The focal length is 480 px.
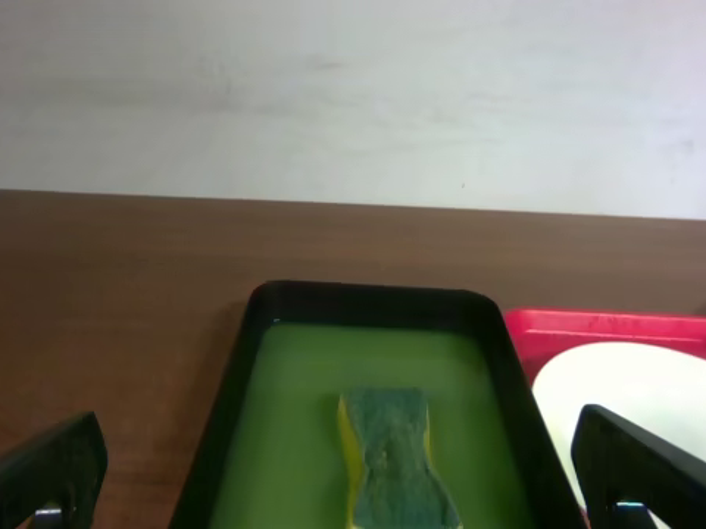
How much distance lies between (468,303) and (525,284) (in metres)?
0.123

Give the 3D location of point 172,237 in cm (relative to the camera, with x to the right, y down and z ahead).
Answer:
(-20.0, -3.0, 52.6)

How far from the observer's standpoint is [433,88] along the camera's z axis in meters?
0.563

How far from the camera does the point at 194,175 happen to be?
0.619 m

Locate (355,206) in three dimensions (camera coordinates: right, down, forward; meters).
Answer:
(0.003, -0.075, 0.623)

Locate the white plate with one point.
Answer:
[650, 419]

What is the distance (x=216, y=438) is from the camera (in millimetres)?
257

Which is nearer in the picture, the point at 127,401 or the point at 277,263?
the point at 127,401

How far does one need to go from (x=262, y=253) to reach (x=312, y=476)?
0.279 metres

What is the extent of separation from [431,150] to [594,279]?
243mm

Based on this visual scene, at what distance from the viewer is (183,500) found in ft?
0.695

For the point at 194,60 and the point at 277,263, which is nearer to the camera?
the point at 277,263

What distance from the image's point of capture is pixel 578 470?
9.5 centimetres

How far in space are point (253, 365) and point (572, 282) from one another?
32.5cm

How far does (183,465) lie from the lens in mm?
276

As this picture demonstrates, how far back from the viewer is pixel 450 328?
0.387 meters

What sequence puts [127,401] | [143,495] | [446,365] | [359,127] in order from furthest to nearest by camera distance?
[359,127]
[446,365]
[127,401]
[143,495]

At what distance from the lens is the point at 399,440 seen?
0.872 feet
